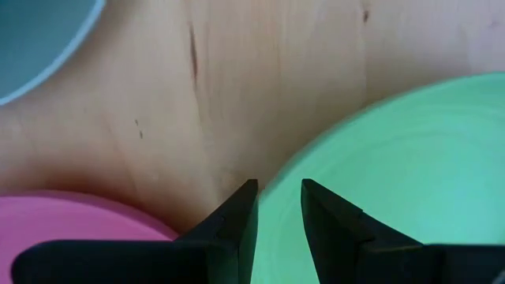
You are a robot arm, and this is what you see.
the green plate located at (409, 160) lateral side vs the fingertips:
right
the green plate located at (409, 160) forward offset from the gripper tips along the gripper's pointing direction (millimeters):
40
